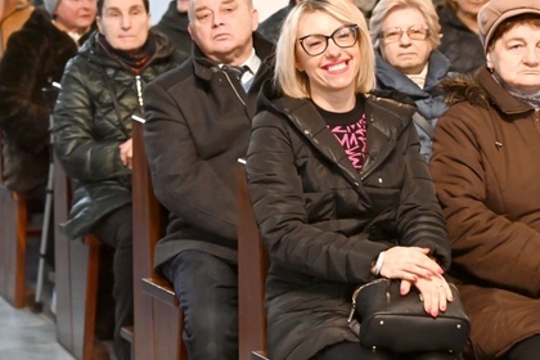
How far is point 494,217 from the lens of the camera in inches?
151

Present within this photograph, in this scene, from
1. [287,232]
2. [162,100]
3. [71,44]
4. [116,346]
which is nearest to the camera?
[287,232]

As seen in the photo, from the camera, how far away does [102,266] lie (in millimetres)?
5558

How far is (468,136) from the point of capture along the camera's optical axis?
3.91 meters

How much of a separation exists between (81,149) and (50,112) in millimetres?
975

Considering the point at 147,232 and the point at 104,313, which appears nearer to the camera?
the point at 147,232

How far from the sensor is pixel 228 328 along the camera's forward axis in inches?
167

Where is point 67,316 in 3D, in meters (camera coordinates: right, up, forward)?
(-0.72, -0.49, 5.58)

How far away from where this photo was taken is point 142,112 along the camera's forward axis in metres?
5.27

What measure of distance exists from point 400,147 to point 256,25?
46.0 inches

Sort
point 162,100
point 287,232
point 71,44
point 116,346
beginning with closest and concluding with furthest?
point 287,232 → point 162,100 → point 116,346 → point 71,44

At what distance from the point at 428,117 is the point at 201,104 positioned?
68 centimetres

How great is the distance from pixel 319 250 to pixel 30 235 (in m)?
3.48

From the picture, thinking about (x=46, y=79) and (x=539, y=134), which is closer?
(x=539, y=134)

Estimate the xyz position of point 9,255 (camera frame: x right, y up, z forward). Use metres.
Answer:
(-1.06, -0.30, 6.34)

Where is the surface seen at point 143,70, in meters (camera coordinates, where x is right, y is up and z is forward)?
(-0.44, 0.38, 5.38)

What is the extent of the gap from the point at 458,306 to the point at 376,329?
21 centimetres

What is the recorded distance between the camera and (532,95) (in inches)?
156

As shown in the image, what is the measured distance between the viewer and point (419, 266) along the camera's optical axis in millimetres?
3538

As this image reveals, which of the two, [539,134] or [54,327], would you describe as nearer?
[539,134]

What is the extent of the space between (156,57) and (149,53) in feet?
0.09

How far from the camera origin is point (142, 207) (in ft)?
15.4

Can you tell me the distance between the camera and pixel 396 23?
15.6ft
